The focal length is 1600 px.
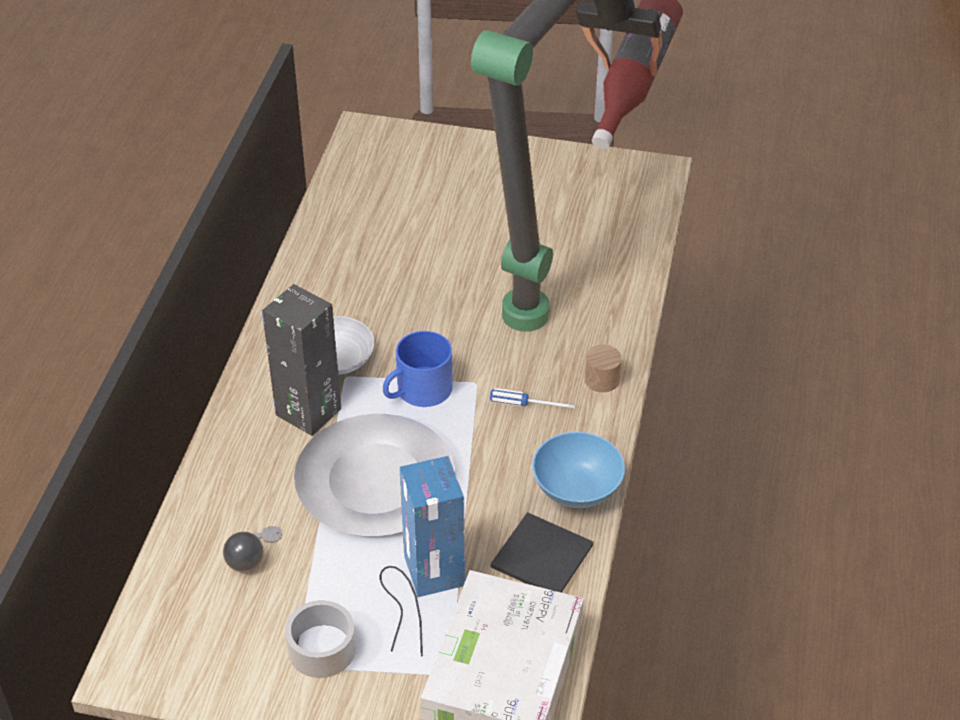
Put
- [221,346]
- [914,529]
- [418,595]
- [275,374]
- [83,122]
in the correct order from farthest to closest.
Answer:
[83,122] → [914,529] → [221,346] → [275,374] → [418,595]

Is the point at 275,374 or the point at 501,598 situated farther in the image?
the point at 275,374

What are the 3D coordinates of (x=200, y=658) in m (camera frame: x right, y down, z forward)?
(-0.373, 0.398, 2.132)

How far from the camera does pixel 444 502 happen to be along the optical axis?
207.2cm

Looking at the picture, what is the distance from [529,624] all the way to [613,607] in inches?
41.33

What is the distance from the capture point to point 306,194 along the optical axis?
2812 millimetres

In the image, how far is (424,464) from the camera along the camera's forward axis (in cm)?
211.3

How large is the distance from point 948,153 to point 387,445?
7.549ft

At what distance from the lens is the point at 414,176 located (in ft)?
9.343

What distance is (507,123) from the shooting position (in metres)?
2.207

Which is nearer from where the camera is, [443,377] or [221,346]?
[443,377]

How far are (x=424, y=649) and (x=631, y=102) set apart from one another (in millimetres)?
1004

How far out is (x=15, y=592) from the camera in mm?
2078

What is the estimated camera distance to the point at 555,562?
2.234 m

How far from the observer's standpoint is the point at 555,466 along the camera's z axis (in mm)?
2355

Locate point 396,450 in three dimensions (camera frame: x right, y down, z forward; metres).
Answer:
(-0.125, 0.135, 2.384)

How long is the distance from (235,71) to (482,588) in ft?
8.467
